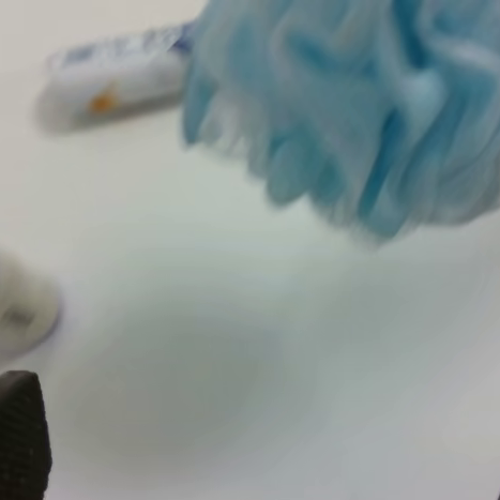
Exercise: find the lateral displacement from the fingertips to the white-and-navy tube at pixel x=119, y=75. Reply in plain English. It's 10.6 cm left.
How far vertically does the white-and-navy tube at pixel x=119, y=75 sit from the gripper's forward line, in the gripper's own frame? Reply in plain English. Should be 0.4 cm up.
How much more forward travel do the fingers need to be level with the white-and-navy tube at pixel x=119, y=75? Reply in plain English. Around 39.5 cm to go.
